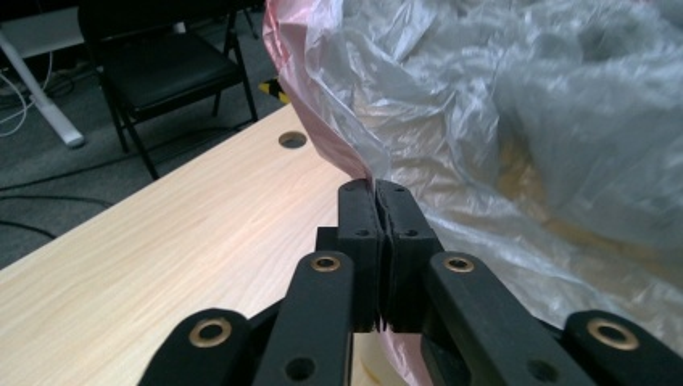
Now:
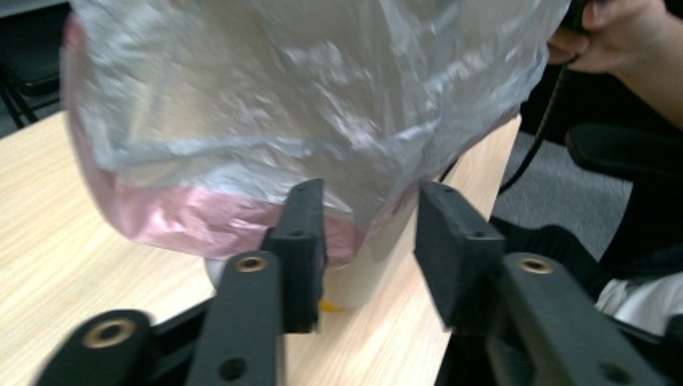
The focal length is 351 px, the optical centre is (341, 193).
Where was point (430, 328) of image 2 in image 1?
out of view
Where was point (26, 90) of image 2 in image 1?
[134, 114]
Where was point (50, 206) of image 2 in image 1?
[173, 276]
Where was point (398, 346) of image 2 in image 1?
out of view
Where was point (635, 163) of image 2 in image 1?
out of view
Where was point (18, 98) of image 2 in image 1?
[127, 120]
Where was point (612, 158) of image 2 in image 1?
out of view
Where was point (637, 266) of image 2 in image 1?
out of view
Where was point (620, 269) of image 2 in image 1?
out of view
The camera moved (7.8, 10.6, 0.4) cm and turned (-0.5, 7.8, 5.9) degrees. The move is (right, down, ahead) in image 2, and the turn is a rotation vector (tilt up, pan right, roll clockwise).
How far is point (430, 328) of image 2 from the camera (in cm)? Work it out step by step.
Same point in image 1: out of view, so can't triangulate
Depth by eye: about 32.6 cm
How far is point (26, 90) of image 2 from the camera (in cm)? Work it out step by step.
Same point in image 1: (134, 114)
Lens distortion: small
Without the rotation = (134, 114) rotated by (0.5, -7.8, -5.9) degrees = (55, 129)
Shift in y = 129 - 90 = 39 px
Pixels from centre = 129 - 193 = -64 px
Depth = (focal length * move down - pixels from centre * move ahead) / shift = (351 * 10.6 - (-64) * 0.4) / 39 = (3720.6 - (-25.6)) / 39 = 3746.2 / 39 = 96.1 cm
